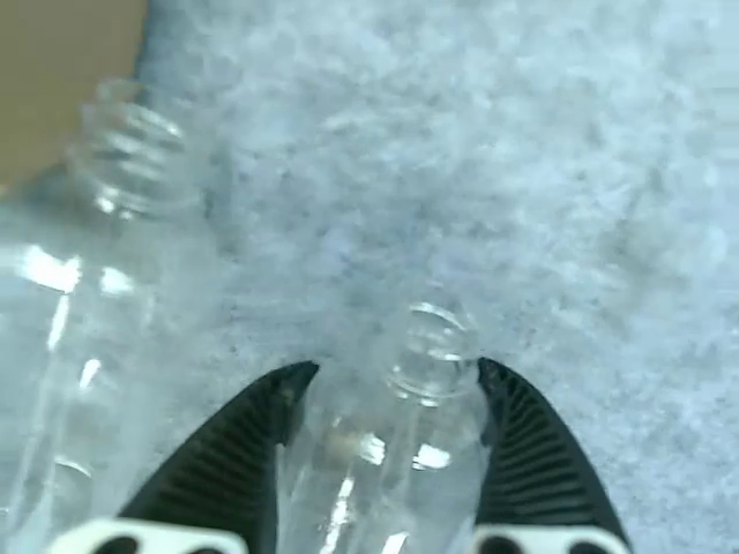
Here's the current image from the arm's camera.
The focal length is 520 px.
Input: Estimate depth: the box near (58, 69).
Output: 71 millimeters
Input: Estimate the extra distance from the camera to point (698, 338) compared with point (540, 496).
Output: 26 millimeters
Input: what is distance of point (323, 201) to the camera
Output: 103 millimeters
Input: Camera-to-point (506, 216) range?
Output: 101 millimeters
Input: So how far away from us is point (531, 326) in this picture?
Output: 112 millimeters
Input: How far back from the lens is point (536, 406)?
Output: 102 millimeters
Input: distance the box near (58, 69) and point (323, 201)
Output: 47 millimeters
